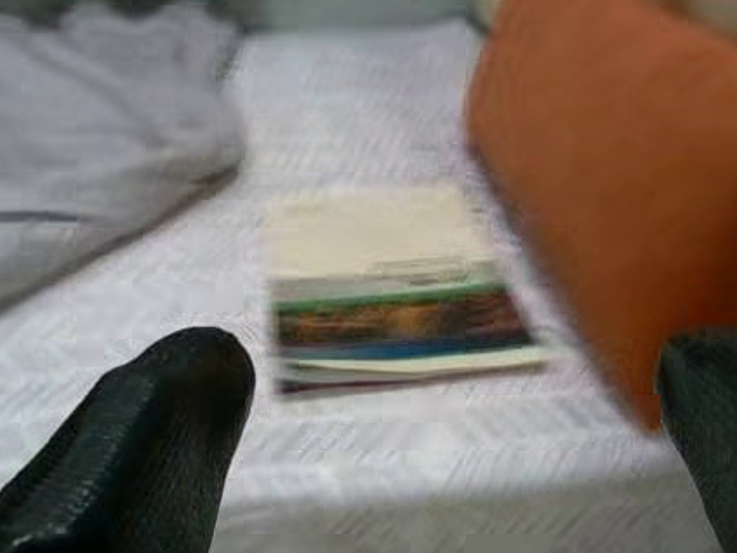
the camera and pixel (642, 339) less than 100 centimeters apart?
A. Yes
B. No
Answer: A
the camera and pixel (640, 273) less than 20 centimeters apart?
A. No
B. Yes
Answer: A
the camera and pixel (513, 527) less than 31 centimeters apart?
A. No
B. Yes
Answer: A
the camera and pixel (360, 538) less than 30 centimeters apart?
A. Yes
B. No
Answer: B
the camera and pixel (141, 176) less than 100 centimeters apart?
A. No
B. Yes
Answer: B
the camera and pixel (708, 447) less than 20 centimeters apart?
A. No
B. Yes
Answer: B
